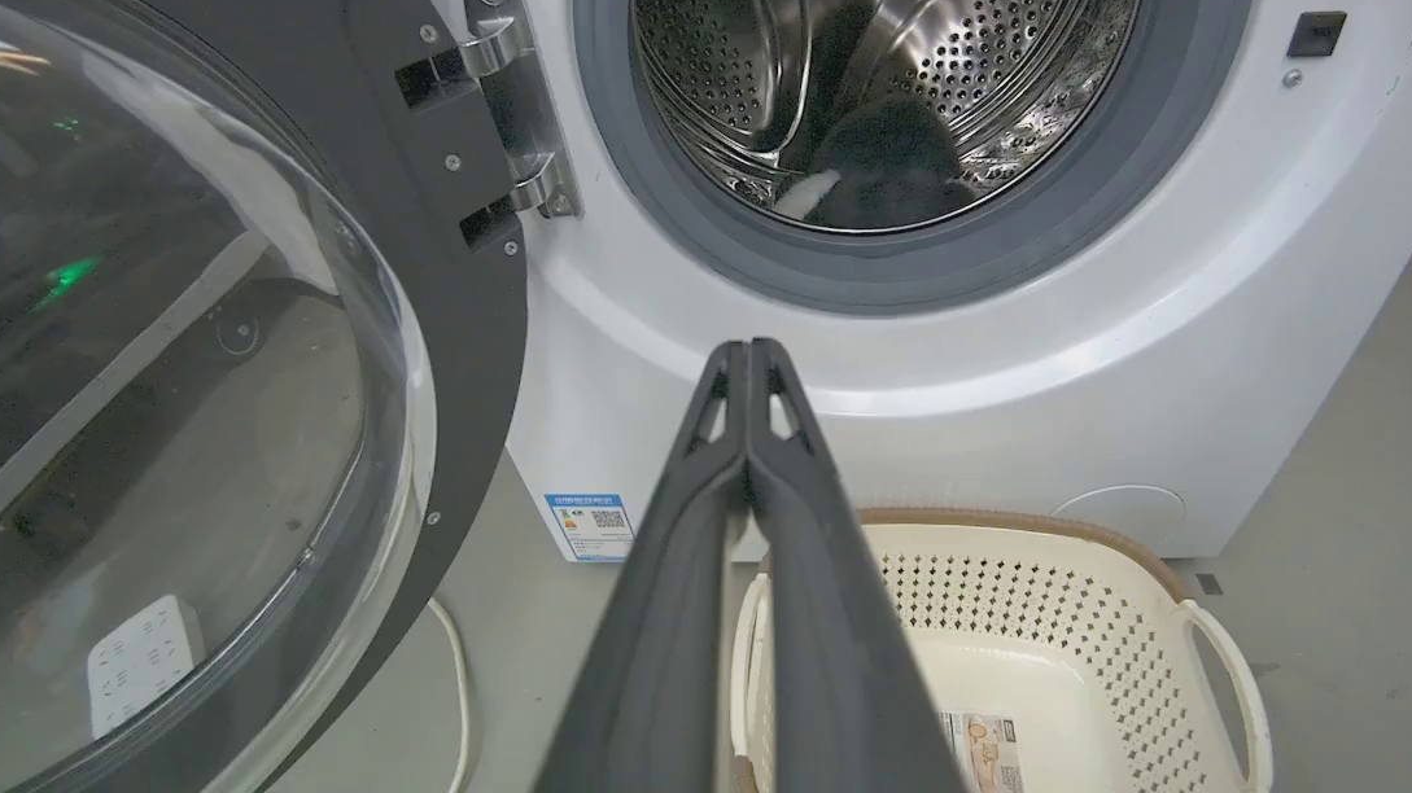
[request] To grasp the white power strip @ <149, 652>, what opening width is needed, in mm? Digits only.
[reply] 40
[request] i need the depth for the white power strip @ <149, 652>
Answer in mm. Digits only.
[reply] 305
